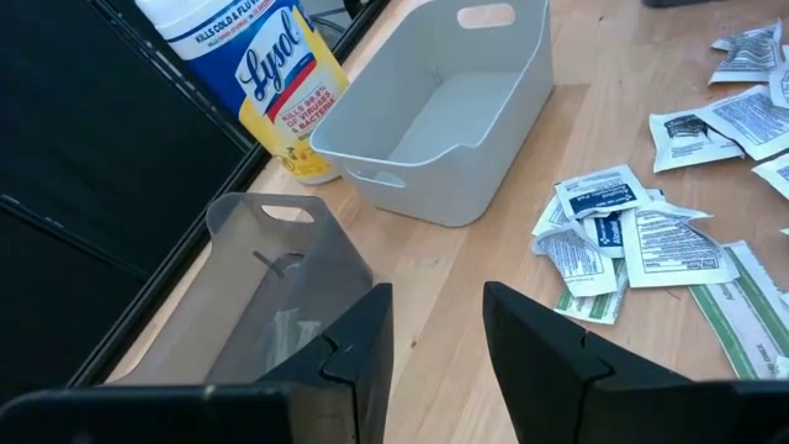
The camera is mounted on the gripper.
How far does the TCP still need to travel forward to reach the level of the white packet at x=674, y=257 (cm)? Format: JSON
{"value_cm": 10.6}
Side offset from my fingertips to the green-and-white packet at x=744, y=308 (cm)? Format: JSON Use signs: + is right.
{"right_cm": 16.2}
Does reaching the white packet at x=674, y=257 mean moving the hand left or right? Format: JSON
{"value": "right"}
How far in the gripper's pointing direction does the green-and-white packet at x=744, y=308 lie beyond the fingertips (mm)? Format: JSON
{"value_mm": 75}
